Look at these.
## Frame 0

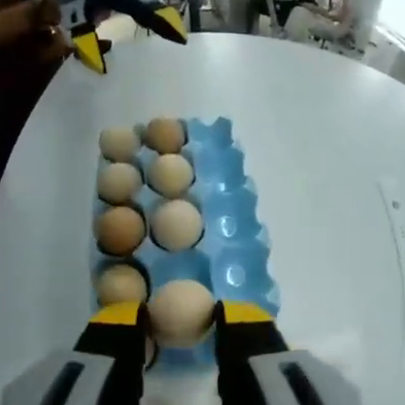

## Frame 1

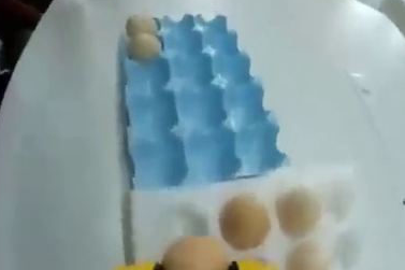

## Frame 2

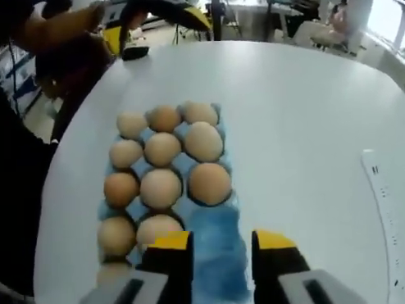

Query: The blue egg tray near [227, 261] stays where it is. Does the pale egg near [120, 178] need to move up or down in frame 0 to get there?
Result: Down.
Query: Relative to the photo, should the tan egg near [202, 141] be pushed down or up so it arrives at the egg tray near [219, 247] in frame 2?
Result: Down.
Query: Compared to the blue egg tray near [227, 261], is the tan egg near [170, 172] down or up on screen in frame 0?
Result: Up.
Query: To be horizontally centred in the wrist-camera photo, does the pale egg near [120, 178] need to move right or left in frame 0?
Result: Right.
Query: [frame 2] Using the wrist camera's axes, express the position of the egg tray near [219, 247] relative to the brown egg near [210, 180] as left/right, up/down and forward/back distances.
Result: Right by 0.008 m / down by 0.059 m / back by 0.012 m.
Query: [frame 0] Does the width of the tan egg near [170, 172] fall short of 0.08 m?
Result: Yes.
